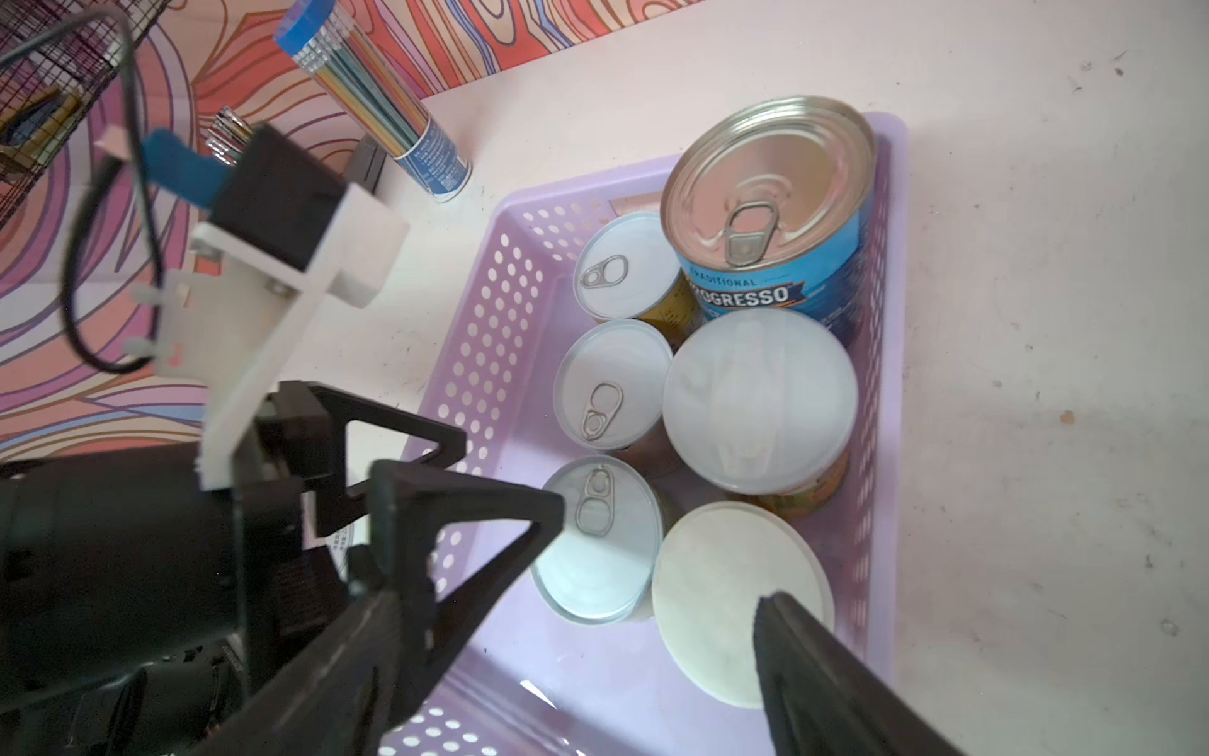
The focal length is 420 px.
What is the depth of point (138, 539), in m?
0.111
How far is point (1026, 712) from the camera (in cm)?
16.6
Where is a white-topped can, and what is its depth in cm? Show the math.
Pixel: (762, 376)
Endpoints: (727, 490), (803, 315)
Size in the image = √((803 - 727)² + (490 - 315)²) = 191 px
True size ≈ 7.6 cm
Distance = focal length × true size / size in the image = 420 × 7.6 / 191 = 16.7 cm
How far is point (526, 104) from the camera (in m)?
0.544
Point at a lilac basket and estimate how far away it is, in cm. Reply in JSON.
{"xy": [551, 686], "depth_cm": 25.5}
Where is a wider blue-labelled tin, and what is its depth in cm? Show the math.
Pixel: (770, 184)
Endpoints: (756, 306), (776, 100)
Size in the image = √((776 - 756)² + (306 - 100)²) = 207 px
True size ≈ 9.0 cm
Distance = focal length × true size / size in the image = 420 × 9.0 / 207 = 18.3 cm
